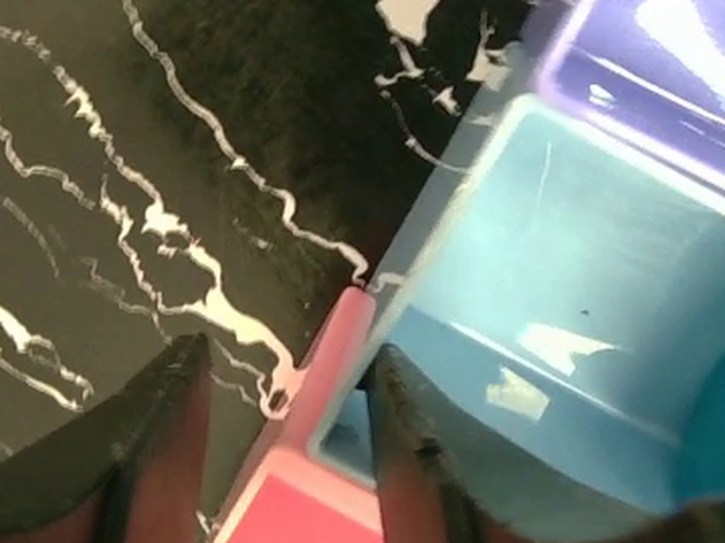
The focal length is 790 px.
> Tell me the distance between the camera and the spot at <140, 154>. No need to be exact.
8 inches
> From where this photo was taken, how far away is the spot at <497, 271>? No need to be exact.
8 inches
> If you measured from the camera, would the spot at <459, 1> or the spot at <89, 342> be closer?
the spot at <459, 1>
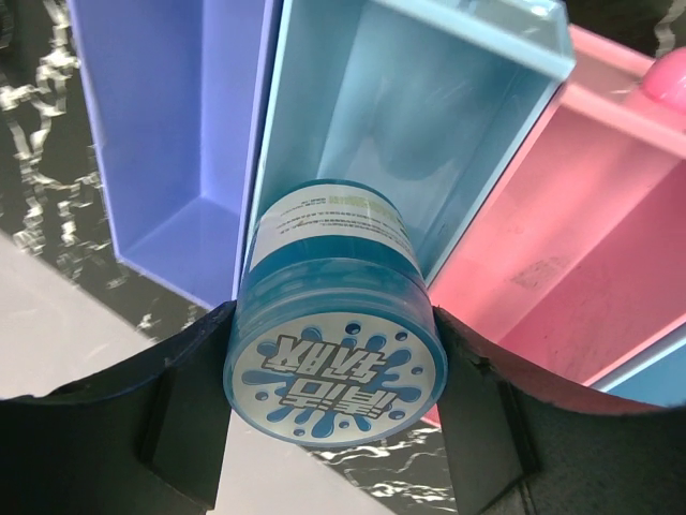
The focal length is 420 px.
> Tell me the distance between the camera and the spot at <314, 193>. No need to be exact.
6 inches
> From where this photo was taken, how far away is the spot at <247, 396>? No need to be exact.
5 inches
> If you measured from the camera, would the spot at <557, 493> or the spot at <476, 101> be closer?
the spot at <557, 493>
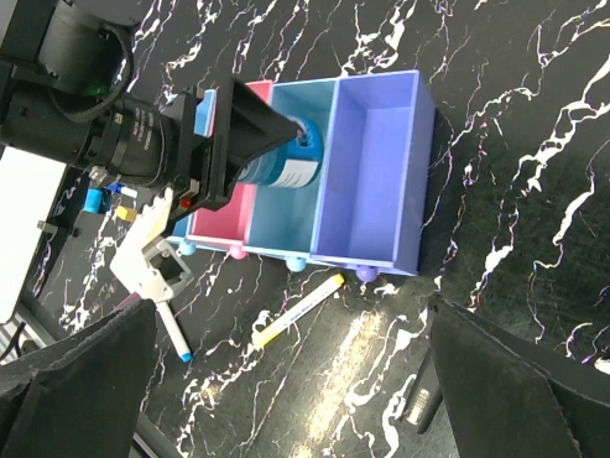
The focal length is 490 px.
> Tell me the distance between the camera and the spot at <40, 72>. No need to be exact.
11 inches
> From where this photo was taken, how far away is the spot at <429, 265>? No need to be exact.
18 inches
> If you measured from the camera, would the spot at <434, 282> or the spot at <563, 337> be closer?
the spot at <563, 337>
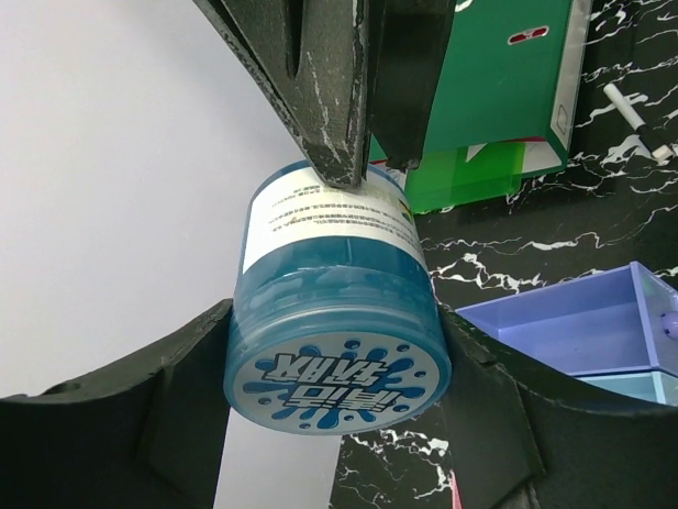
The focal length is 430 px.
> Tell me the distance between the camera and the spot at <169, 491>. No need to be exact.
4 inches
> From where this photo was taken, how far away is the spot at <379, 137>? No need to be exact.
8 inches
> If you measured from the camera, would the spot at <445, 99> or the spot at <369, 42> be closer?
the spot at <369, 42>
